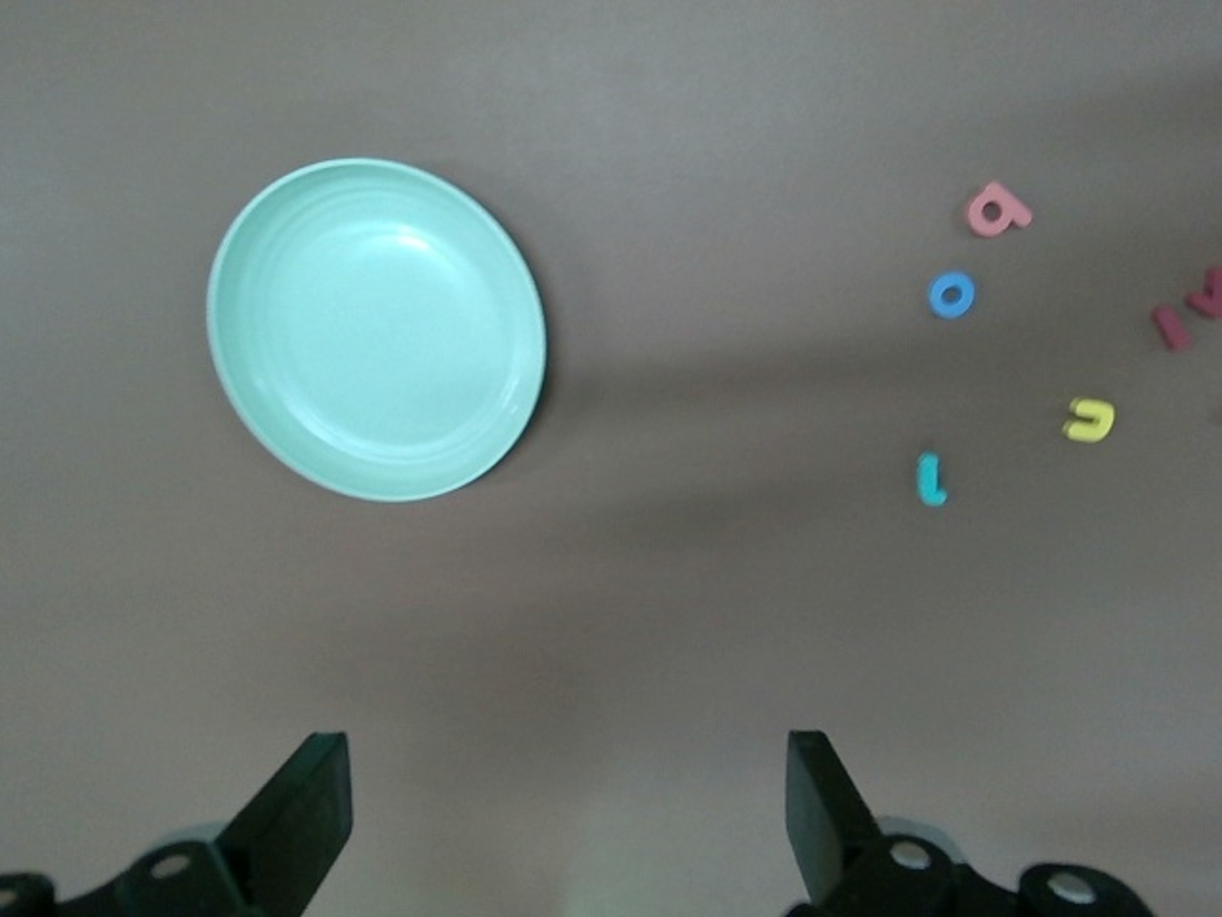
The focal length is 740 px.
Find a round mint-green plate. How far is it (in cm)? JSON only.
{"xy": [375, 314], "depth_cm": 44.2}
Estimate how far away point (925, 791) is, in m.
0.535
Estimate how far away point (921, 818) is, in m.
0.543
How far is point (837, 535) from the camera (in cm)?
47.7
